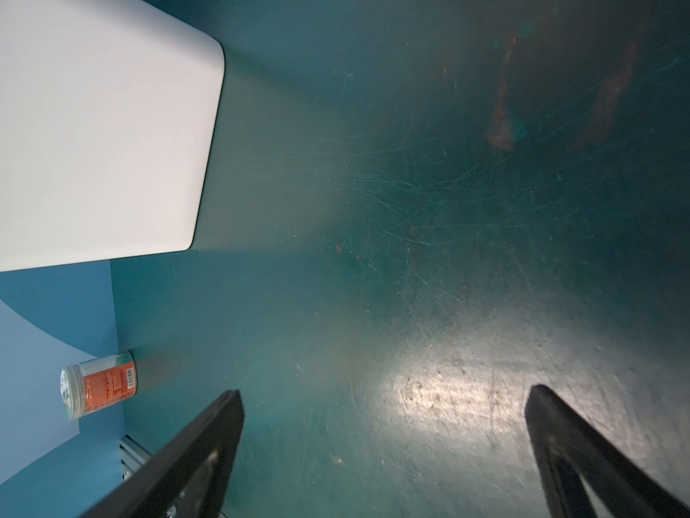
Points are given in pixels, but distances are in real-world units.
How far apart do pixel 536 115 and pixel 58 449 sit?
2.953 feet

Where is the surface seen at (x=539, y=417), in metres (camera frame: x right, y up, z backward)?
(0.059, -0.044, -0.084)

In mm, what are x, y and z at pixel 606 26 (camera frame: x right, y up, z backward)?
(115, 95, -110)

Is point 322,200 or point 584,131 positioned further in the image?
point 322,200

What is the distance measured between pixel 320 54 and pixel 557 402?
249mm

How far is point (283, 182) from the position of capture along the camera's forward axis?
0.870ft

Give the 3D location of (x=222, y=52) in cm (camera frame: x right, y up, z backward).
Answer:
(-12.7, 20.5, -30.9)

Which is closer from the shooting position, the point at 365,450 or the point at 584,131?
the point at 584,131

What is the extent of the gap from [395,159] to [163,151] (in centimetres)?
25.9

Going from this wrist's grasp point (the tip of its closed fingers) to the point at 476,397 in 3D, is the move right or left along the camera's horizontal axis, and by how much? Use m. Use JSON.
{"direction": "right", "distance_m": 0.068}

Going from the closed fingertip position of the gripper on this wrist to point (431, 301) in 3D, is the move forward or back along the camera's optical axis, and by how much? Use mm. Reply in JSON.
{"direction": "forward", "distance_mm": 82}

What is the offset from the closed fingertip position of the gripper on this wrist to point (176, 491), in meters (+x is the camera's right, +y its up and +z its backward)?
(-0.048, -0.005, 0.021)

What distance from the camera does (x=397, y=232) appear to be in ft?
0.63

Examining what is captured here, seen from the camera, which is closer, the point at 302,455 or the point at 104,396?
the point at 302,455

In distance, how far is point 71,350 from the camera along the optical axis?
642mm

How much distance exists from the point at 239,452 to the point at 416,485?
0.776 feet

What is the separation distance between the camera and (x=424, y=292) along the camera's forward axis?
18.2cm

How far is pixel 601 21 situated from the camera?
111 mm

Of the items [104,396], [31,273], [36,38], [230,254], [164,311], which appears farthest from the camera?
[31,273]

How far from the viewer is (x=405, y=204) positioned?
0.608ft

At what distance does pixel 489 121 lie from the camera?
0.15 metres

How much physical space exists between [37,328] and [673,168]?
2.888ft

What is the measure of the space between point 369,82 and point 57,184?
283mm

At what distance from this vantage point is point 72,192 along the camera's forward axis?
287 mm

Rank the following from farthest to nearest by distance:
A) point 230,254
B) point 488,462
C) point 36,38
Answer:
point 230,254 > point 36,38 > point 488,462

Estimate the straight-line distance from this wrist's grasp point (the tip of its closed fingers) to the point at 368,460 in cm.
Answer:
16.2

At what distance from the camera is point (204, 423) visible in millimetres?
84
